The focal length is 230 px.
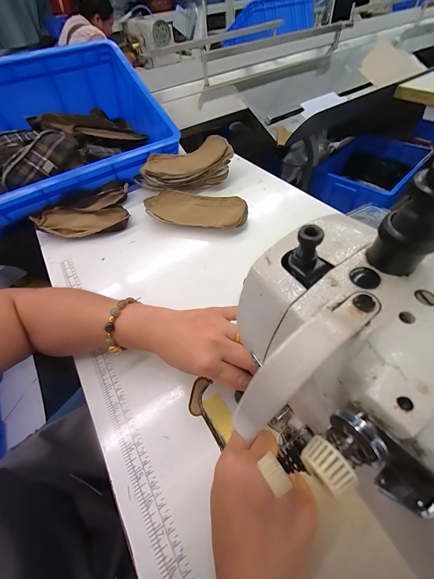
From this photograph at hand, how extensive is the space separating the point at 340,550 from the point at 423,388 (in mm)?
230

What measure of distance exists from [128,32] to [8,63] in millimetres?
1609

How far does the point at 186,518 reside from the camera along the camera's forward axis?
8.62 inches

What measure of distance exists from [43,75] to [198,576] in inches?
38.03

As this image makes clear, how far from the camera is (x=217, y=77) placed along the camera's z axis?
0.921 metres

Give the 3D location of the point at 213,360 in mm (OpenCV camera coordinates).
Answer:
(-3, 70, 229)

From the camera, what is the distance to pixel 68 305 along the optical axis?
290 millimetres

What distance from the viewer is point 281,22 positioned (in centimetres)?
126.4

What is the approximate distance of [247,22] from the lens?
1.272 m

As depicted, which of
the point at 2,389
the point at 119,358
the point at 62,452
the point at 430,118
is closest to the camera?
the point at 119,358

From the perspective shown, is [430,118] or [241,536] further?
[430,118]

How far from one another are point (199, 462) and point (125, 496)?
7.7 cm

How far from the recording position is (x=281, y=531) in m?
0.157

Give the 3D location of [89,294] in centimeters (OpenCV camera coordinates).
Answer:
(-17.3, 0.7, 31.3)

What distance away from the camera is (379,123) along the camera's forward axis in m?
1.640

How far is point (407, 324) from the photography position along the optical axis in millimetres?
82

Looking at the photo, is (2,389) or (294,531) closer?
(294,531)

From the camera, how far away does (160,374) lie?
0.303 m

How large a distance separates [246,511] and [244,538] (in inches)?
0.55

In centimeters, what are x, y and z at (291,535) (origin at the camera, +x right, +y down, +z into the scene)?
(5.0, 16.7, 15.7)

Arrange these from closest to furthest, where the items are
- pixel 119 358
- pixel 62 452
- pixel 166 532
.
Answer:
pixel 166 532, pixel 119 358, pixel 62 452

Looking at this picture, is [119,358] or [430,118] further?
[430,118]

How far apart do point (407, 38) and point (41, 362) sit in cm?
233.2
